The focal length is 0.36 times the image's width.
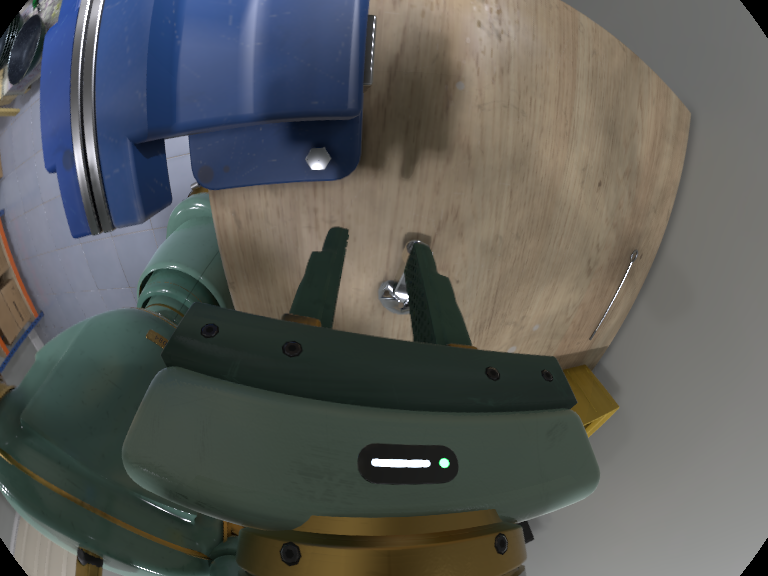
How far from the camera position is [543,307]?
322 mm

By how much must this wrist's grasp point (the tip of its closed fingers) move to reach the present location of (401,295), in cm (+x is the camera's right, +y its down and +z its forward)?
(2.0, 2.8, 10.8)

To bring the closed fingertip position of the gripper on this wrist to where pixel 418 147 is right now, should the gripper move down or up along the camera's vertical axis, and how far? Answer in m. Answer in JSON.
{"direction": "up", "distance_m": 0.089}

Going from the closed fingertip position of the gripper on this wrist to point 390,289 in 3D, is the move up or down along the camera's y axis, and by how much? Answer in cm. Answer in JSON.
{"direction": "down", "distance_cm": 2.2}

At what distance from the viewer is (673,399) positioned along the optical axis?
266 mm

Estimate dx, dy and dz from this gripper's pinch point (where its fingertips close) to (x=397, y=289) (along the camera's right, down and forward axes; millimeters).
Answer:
(16, 22, 107)

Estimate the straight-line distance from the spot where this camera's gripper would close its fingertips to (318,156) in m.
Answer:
0.080

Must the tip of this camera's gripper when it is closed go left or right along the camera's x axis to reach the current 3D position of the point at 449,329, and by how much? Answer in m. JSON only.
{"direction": "right", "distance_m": 0.027}

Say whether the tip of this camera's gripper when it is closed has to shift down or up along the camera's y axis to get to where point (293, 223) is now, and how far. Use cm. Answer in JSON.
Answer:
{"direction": "up", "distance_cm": 3.2}

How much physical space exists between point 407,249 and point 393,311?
6.4cm

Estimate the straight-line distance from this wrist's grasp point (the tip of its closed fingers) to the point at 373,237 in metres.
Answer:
0.083

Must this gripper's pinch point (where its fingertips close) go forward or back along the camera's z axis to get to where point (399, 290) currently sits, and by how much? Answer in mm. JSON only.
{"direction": "forward", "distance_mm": 107}

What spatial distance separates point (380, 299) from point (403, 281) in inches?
1.08

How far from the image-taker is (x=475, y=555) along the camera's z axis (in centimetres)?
2.5

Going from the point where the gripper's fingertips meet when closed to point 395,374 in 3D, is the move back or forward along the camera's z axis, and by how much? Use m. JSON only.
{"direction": "back", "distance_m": 0.091}

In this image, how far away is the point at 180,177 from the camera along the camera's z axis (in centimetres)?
85.9

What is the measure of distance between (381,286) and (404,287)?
0.074ft

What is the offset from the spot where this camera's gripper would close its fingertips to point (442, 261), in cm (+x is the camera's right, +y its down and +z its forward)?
(5.9, -0.5, 10.5)

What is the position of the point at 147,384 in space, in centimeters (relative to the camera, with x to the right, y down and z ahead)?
(-37.4, 15.2, 30.4)

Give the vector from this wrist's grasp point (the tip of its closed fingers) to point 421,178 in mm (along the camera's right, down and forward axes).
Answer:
(34, -68, 58)
